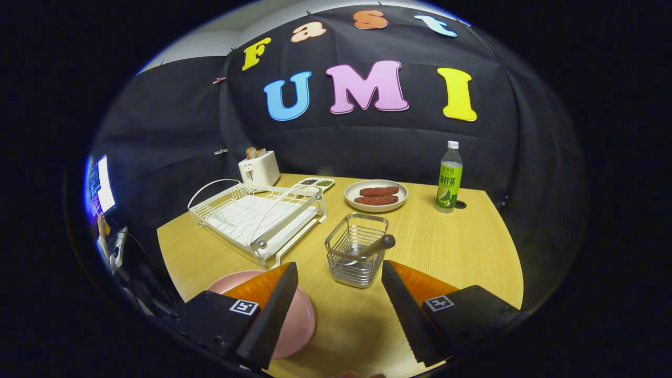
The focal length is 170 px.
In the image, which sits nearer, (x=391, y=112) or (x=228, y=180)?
(x=391, y=112)

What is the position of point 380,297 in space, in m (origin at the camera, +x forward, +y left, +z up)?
(0.220, -0.063, -0.183)

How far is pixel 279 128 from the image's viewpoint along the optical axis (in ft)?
2.639

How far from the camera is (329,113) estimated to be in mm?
673

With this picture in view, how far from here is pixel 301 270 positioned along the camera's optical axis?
11.57 inches

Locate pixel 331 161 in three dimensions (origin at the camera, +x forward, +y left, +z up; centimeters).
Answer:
(79.0, 4.4, 18.3)

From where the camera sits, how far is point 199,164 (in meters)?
0.843

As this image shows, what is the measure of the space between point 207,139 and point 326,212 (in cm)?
106.2

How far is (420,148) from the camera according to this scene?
0.615 meters

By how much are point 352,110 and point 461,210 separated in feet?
1.942

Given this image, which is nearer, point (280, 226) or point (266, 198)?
point (280, 226)

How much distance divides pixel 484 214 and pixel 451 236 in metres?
0.164

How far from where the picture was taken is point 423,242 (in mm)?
321

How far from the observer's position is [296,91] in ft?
2.184

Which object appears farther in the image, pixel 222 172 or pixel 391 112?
pixel 222 172

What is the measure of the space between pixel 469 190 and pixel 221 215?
2.935 feet

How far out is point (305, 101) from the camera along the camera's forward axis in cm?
68.1

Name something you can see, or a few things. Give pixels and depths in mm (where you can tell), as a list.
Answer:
- pink plate (300, 319): 178 mm
- small condiment tray (316, 182)
- screen (101, 184)
- white dish rack (258, 212): 511 mm
- small wire basket (356, 250)
- white toaster (259, 167): 626 mm
